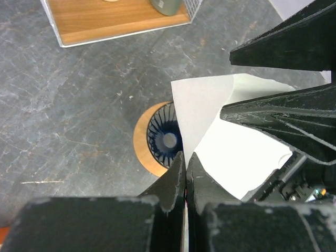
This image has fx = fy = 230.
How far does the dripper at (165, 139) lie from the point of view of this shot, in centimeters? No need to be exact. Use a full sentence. The dripper at (165, 139) sits 37cm from the camera.
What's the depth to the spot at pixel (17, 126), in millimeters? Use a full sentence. Seen from the camera, the spot at pixel (17, 126) lies at a depth of 443mm.
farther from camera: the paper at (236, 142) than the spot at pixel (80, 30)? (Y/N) N
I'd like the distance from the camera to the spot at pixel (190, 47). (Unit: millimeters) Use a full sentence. The distance between the lens and the spot at pixel (190, 47) is 551mm.
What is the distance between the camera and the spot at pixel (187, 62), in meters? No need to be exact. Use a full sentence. In this image, the depth of the spot at pixel (187, 62) is roughly 0.54m.
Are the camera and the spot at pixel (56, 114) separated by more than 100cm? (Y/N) N
